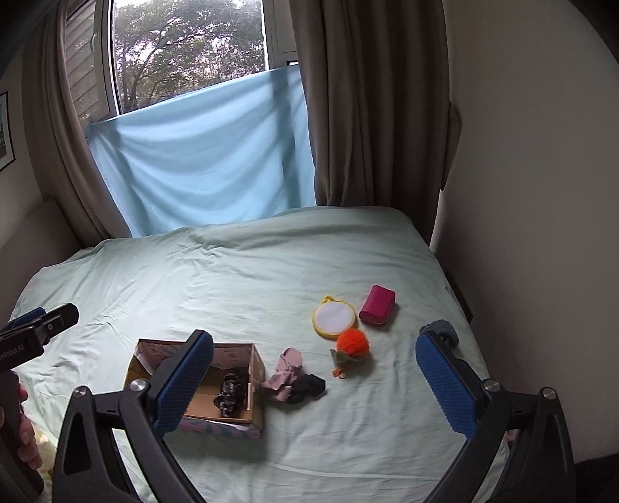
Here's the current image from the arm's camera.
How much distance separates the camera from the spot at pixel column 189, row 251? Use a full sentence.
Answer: The spot at pixel column 189, row 251 sits 86.7 cm from the camera.
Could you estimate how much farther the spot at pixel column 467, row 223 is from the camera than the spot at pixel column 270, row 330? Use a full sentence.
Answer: The spot at pixel column 467, row 223 is farther from the camera than the spot at pixel column 270, row 330 by 14.6 cm.
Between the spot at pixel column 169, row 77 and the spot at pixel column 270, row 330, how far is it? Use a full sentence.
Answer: The spot at pixel column 270, row 330 and the spot at pixel column 169, row 77 sit about 120.7 cm from each other.
